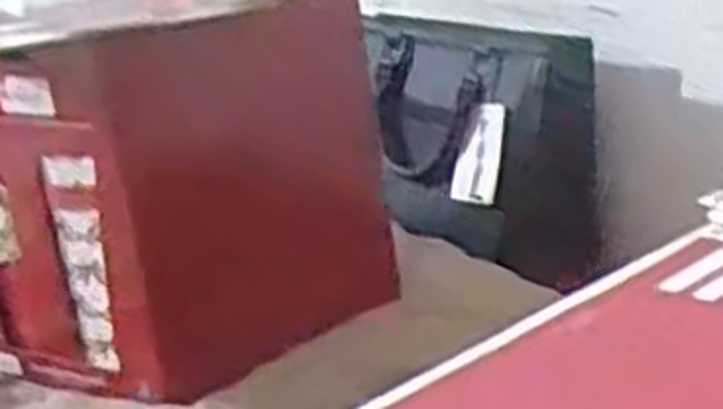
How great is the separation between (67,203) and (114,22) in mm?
120

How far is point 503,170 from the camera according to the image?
1096 mm

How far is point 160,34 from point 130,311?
17.9 centimetres

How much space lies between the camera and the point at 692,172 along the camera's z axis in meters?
1.089

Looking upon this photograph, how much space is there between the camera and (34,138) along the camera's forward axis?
0.880 meters

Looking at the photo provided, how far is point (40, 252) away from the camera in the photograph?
35.70 inches

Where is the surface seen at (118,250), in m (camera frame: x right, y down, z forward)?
(-0.148, 0.029, 0.830)

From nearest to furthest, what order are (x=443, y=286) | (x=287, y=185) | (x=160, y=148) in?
(x=160, y=148) < (x=287, y=185) < (x=443, y=286)

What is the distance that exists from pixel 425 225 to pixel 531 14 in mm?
256

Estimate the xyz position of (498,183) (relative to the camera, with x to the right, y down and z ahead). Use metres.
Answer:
(0.114, -0.017, 1.095)

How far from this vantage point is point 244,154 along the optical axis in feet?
2.859

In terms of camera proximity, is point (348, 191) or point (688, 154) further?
point (688, 154)

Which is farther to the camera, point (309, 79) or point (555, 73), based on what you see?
point (555, 73)

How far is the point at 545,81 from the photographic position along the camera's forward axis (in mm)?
1100

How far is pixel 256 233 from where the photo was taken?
0.895 m

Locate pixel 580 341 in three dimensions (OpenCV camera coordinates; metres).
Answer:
(0.099, 0.062, 0.587)

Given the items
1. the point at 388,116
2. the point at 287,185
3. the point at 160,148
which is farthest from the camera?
the point at 388,116

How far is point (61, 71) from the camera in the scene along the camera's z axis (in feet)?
2.585

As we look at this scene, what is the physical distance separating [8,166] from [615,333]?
1.521 feet

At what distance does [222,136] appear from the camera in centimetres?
85.9

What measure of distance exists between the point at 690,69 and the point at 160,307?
1.679 ft

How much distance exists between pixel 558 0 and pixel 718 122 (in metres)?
0.184

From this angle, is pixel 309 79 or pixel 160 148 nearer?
pixel 160 148
